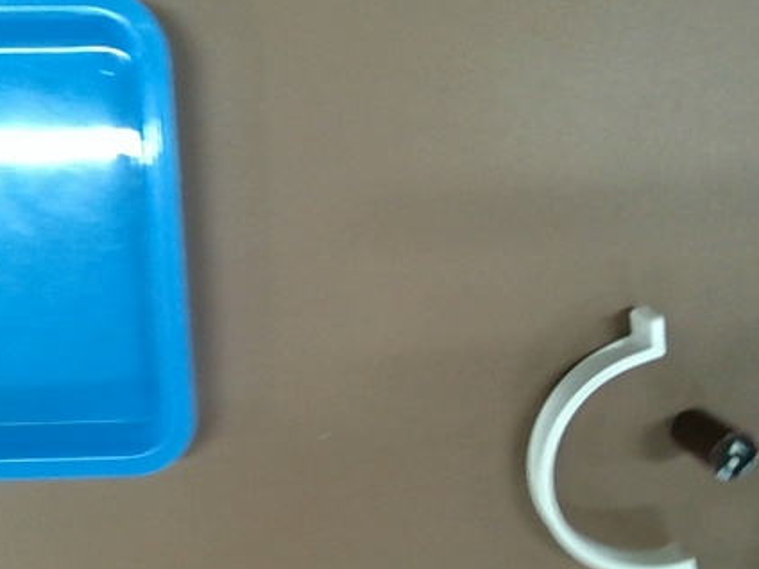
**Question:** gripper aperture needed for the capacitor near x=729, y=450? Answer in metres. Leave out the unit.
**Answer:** 0.027

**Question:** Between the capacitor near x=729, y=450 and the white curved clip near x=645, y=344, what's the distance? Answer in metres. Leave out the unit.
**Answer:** 0.079

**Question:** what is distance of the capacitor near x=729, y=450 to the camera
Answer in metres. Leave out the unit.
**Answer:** 0.408

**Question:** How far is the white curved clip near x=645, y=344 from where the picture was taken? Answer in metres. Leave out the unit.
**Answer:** 0.415

